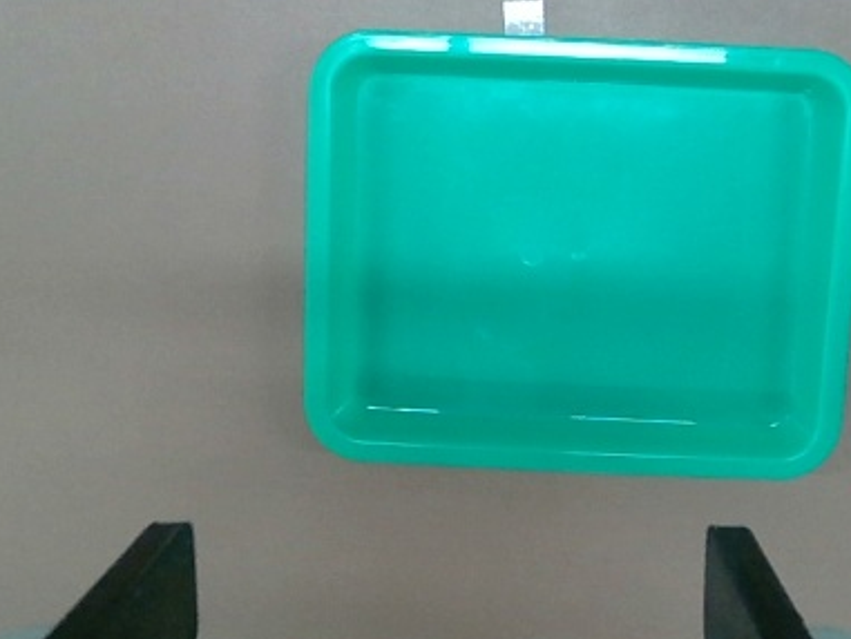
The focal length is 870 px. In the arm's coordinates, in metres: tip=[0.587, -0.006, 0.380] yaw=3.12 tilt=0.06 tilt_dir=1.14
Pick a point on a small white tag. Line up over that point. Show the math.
Small white tag: at (521, 16)
Where the gripper would land: (504, 231)
Offset right in the picture ≈ 0.014 m
Offset up in the picture ≈ 0.132 m
Picture right, in the arm's axes = (cos(yaw), sin(yaw)) = (cos(3.12), sin(3.12)) = (-1.000, 0.022)
Picture up, in the arm's axes = (-sin(yaw), cos(yaw)) = (-0.022, -1.000)
Move = offset right × picture right + offset up × picture up = 0.014 × (-1.000, 0.022) + 0.132 × (-0.022, -1.000) = (-0.017, -0.132) m
Goal = tip + move = (0.587, -0.006) + (-0.017, -0.132) = (0.570, -0.138) m
Distance to move = √((-0.017)² + (-0.132)²) = 0.133 m
Lined up already (within 0.02 m)? 0.133 ≥ 0.02, so no
